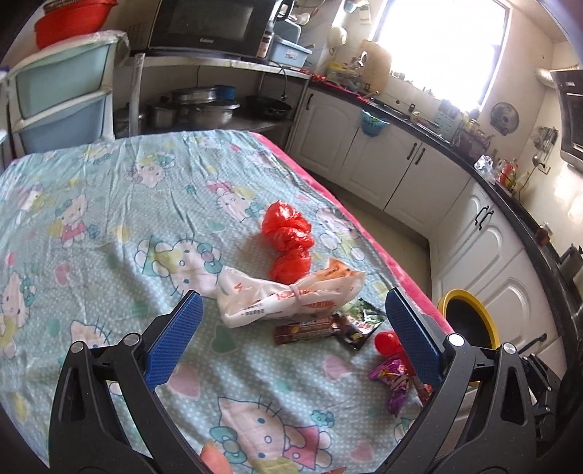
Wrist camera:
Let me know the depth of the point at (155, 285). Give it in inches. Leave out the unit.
8.5
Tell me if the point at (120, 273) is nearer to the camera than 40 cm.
yes
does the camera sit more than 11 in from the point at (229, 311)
no
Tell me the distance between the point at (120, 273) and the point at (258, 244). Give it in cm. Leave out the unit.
19.5
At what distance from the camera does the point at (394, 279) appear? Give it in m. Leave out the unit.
0.345
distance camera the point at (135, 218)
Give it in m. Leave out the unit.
0.274
